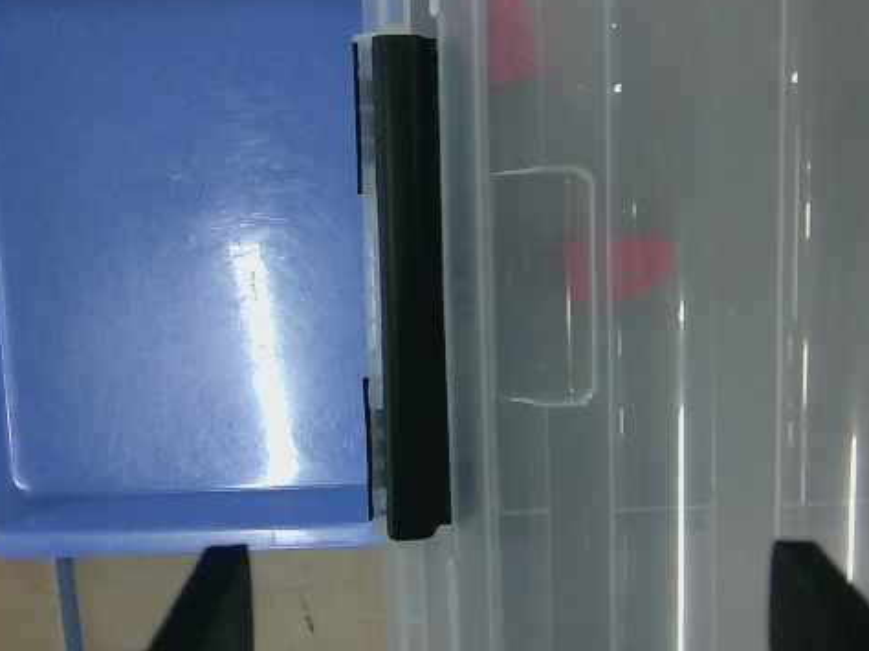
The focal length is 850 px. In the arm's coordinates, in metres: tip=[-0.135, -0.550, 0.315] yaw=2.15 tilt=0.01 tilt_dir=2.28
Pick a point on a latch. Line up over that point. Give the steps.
Latch: at (404, 281)
Going straight down, the gripper lands at: (467, 291)
Gap right in the picture ≈ -0.027 m
Gap up in the picture ≈ 0.031 m
Picture right, in the arm's axes = (cos(yaw), sin(yaw)) = (cos(2.15), sin(2.15)) = (-0.547, 0.837)
Picture up, in the arm's axes = (-sin(yaw), cos(yaw)) = (-0.837, -0.547)
Move = gap right × picture right + gap up × picture up = -0.027 × (-0.547, 0.837) + 0.031 × (-0.837, -0.547) = (-0.011, -0.040) m
Goal = tip + move = (-0.135, -0.550) + (-0.011, -0.040) = (-0.146, -0.590) m
Distance to move = √((-0.011)² + (-0.040)²) = 0.041 m
Lined up already (within 0.02 m)? 0.041 ≥ 0.02, so no
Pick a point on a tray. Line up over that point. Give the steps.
Tray: at (154, 244)
Going straight down, the gripper lands at: (467, 291)
Gap right in the picture ≈ -0.170 m
Gap up in the picture ≈ 0.027 m
Picture right, in the arm's axes = (cos(yaw), sin(yaw)) = (cos(2.15), sin(2.15)) = (-0.547, 0.837)
Picture up, in the arm's axes = (-sin(yaw), cos(yaw)) = (-0.837, -0.547)
Move = gap right × picture right + gap up × picture up = -0.170 × (-0.547, 0.837) + 0.027 × (-0.837, -0.547) = (0.070, -0.157) m
Goal = tip + move = (-0.135, -0.550) + (0.070, -0.157) = (-0.065, -0.707) m
Distance to move = √(0.070² + (-0.157)²) = 0.172 m
Lined up already (within 0.02 m)? 0.172 ≥ 0.02, so no
